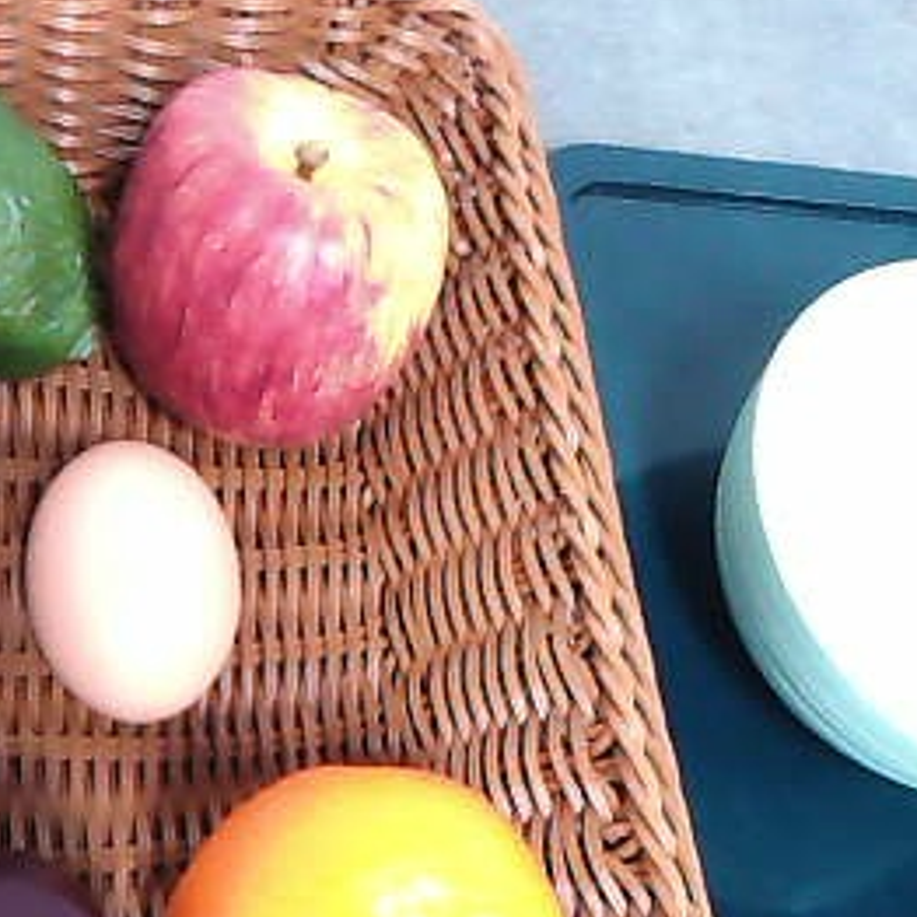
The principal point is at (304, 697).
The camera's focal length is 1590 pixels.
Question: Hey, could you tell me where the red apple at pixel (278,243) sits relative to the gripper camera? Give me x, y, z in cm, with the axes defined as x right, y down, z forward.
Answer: [-0.5, -8.9, 31.2]

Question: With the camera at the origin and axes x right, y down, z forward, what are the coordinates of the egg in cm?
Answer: [-3.4, -3.1, 31.5]

